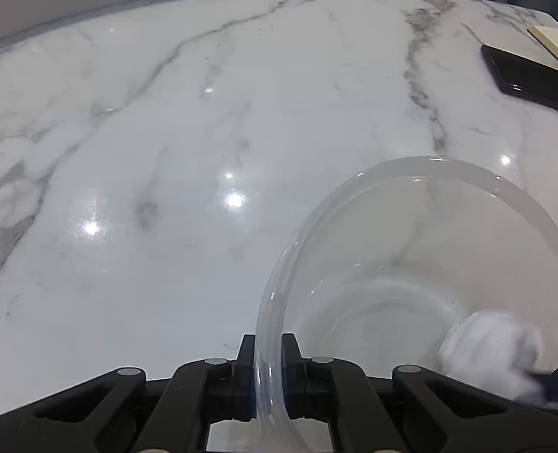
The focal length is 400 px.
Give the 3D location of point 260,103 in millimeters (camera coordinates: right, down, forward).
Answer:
(-14, -94, 293)

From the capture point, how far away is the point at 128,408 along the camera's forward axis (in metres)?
0.080

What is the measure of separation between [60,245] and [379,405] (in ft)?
0.710

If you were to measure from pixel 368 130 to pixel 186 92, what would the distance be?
0.470 feet

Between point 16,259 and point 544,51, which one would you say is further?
point 544,51

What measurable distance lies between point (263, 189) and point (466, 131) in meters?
0.178

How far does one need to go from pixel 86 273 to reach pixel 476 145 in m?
0.297

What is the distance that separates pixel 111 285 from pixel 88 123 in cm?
14.0

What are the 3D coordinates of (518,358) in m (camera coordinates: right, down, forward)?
(0.098, 0.052, 0.134)

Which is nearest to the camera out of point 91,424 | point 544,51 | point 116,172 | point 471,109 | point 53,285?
point 91,424

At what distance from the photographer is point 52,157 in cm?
25.9

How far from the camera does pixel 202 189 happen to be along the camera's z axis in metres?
0.249

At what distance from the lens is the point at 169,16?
1.189ft

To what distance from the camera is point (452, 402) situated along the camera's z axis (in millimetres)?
81

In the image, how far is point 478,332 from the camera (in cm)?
15.2

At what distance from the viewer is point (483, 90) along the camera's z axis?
0.331m

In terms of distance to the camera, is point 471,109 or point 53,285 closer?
point 53,285

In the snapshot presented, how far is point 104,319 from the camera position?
0.660ft

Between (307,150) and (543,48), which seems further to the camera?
(543,48)

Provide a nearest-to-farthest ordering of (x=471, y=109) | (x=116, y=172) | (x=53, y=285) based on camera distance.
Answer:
(x=53, y=285) < (x=116, y=172) < (x=471, y=109)

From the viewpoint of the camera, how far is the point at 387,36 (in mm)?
362

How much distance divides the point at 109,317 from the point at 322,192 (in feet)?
0.491

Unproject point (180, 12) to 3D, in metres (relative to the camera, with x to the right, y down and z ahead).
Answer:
(-0.101, -0.225, 0.366)
